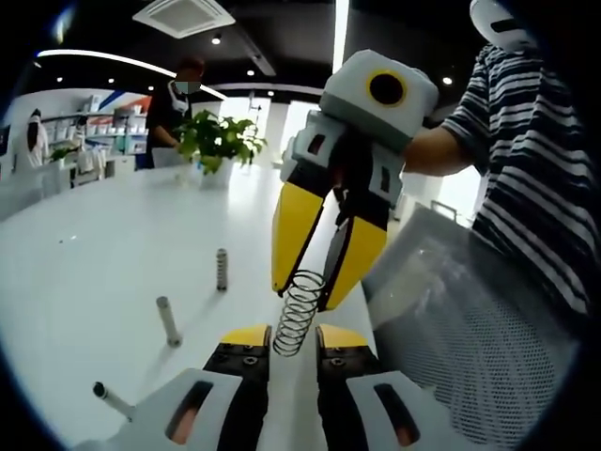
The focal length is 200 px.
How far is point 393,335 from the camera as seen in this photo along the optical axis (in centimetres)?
23.5

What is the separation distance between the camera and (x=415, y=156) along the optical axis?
246 mm

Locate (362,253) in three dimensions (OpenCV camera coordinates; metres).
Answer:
(0.030, 0.009, 0.089)

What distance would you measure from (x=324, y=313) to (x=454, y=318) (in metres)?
0.18

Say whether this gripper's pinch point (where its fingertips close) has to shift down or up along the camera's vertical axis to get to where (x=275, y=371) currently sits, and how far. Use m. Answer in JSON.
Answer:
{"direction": "down", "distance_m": 0.070}

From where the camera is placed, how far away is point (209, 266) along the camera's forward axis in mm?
282

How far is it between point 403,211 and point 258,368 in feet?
14.56

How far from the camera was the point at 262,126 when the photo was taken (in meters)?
4.42

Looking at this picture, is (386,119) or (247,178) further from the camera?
(247,178)

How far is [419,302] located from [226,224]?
42.0 centimetres

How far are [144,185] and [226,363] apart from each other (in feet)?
2.86

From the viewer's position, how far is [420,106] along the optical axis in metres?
0.10

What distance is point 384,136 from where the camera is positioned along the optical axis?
129 millimetres

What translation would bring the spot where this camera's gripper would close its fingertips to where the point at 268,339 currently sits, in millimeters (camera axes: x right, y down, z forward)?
(-18, -6, -28)

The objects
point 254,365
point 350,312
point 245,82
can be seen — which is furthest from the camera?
point 245,82

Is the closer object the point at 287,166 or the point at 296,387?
the point at 287,166

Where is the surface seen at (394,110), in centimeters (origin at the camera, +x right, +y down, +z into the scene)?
(6.8, -8.5, 10.7)

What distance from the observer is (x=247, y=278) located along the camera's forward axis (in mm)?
278

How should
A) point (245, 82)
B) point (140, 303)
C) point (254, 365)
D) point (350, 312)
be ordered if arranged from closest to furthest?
point (254, 365) < point (140, 303) < point (350, 312) < point (245, 82)

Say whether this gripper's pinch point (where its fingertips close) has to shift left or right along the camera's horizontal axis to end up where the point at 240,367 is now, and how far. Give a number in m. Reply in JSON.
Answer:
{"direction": "left", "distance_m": 0.026}

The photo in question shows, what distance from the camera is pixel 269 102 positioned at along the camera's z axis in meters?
4.30

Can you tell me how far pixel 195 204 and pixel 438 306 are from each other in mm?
621

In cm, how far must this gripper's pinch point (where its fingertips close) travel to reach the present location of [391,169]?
12.2

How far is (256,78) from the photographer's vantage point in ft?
11.97

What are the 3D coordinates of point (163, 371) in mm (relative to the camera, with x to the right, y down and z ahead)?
(-118, 123, 114)

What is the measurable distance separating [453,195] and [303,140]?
445.2cm

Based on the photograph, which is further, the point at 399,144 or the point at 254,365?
the point at 399,144
